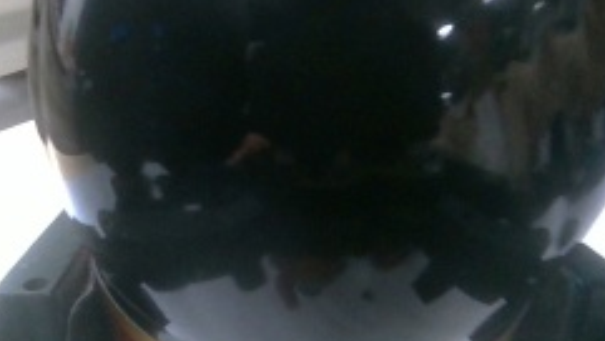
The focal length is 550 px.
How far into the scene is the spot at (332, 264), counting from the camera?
0.051 metres.
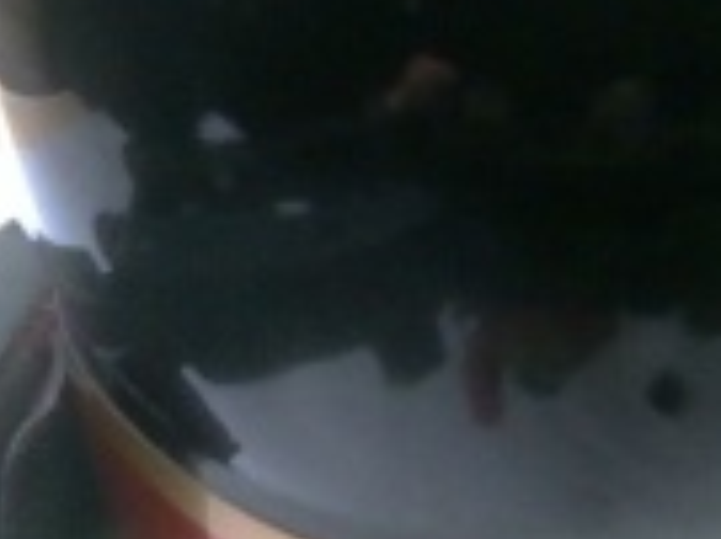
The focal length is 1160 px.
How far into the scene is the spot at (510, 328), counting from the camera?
0.051 metres.
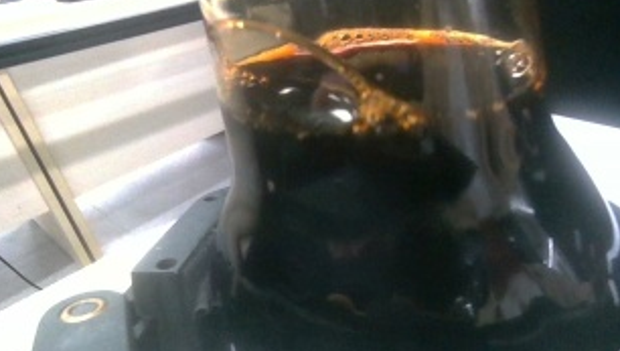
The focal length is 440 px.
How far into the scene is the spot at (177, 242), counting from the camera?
0.079 metres.
